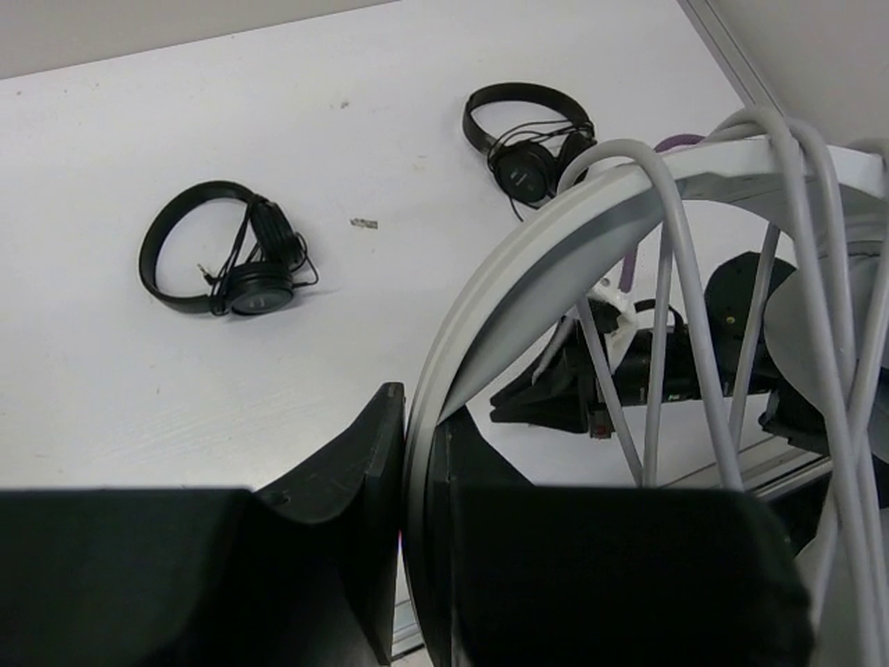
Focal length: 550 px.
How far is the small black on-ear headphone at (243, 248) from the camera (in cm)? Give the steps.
Actual size: about 16.9 cm
Endpoints: (142, 248), (306, 248)
Apparent size = 306 - 142 = 164 px
Distance = focal length * actual size / apparent size = 550 * 16.9 / 164 = 56.7 cm
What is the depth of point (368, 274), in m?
0.602
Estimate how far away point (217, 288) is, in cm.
52.0
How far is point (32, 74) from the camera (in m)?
0.632
